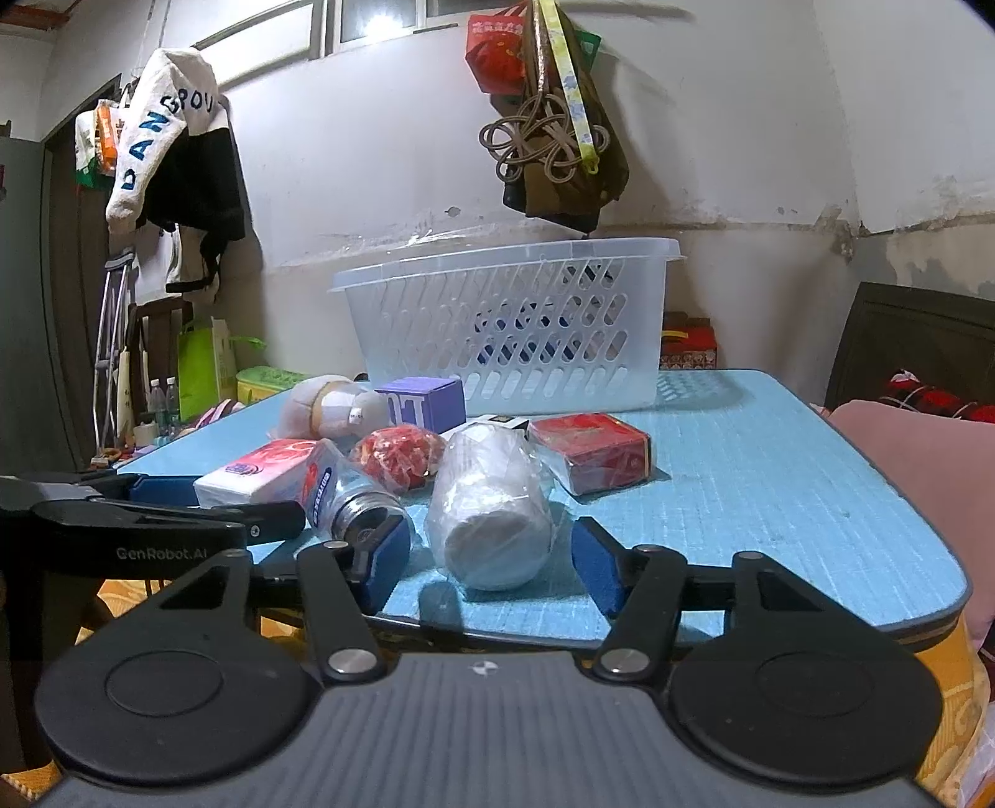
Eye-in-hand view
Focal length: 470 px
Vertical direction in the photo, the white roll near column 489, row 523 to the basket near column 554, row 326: up.
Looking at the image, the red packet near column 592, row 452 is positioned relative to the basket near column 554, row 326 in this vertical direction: down.
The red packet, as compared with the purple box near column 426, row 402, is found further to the right in the image.
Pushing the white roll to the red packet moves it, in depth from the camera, farther
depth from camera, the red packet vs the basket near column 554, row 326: closer
